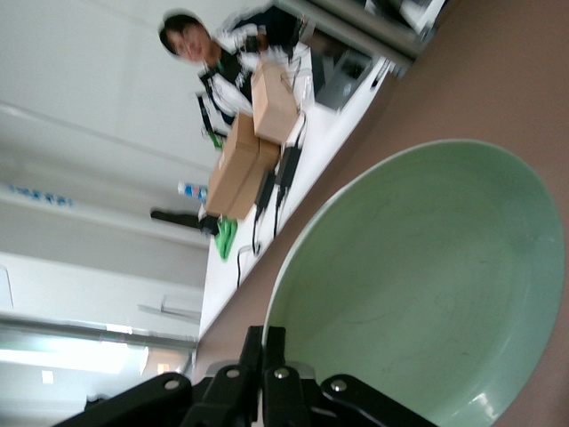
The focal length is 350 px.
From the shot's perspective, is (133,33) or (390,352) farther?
(133,33)

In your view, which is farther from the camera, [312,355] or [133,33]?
[133,33]

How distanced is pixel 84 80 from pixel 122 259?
4.358 feet

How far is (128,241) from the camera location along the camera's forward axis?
284.9 centimetres

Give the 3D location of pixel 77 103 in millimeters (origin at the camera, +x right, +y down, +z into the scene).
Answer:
(-1437, -780, 2343)

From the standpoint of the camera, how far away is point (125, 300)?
2804 mm

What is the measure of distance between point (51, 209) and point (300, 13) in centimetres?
295.7

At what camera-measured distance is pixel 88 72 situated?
87.28 inches

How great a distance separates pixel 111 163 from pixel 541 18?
2852 millimetres

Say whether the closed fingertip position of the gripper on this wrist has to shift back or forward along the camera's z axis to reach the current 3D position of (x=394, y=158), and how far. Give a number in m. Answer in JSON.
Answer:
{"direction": "back", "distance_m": 0.020}

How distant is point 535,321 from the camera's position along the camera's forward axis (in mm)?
190

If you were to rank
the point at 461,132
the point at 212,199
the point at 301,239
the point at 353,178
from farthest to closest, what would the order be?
1. the point at 212,199
2. the point at 353,178
3. the point at 461,132
4. the point at 301,239

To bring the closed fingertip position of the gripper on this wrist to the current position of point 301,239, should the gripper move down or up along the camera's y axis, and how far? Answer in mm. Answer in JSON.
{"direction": "up", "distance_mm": 53}

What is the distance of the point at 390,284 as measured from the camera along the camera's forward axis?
0.594 feet

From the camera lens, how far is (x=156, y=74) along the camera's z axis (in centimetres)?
225.2

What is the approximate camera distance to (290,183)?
821 mm

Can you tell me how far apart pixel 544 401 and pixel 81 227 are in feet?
10.24

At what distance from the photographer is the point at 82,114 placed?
7.860 feet

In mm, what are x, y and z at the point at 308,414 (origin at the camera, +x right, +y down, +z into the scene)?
(6, 56, 97)

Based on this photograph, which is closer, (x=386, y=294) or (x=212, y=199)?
(x=386, y=294)

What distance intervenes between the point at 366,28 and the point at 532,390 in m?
0.43

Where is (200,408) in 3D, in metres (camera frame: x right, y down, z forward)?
(-0.023, 0.051, 0.092)

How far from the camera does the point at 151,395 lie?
10.4 cm

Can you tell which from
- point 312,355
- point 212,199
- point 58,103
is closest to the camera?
point 312,355

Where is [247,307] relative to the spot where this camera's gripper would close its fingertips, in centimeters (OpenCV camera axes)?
(-8.9, 16.2, 69.6)

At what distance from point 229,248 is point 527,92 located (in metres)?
0.99

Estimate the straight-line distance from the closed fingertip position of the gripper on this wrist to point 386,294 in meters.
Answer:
0.07
